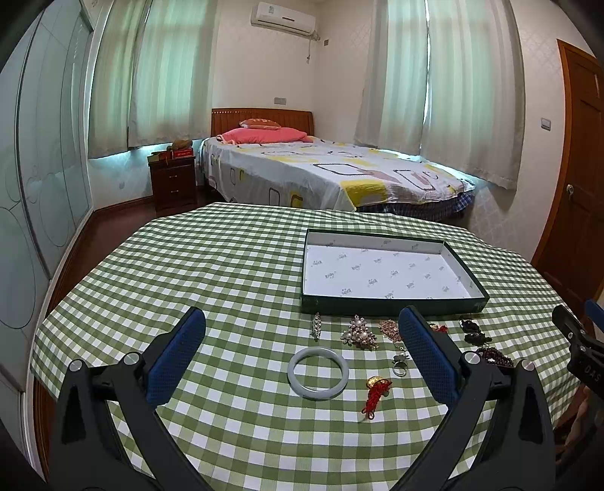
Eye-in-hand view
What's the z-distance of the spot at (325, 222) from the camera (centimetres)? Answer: ~60.7 centimetres
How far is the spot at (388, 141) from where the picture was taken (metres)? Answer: ~1.923 metres
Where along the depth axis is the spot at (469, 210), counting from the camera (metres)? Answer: ~1.522 metres
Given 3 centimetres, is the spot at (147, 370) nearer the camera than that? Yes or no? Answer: no
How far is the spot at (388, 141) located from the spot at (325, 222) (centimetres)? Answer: ~175.4 centimetres
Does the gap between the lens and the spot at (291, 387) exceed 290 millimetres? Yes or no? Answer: no
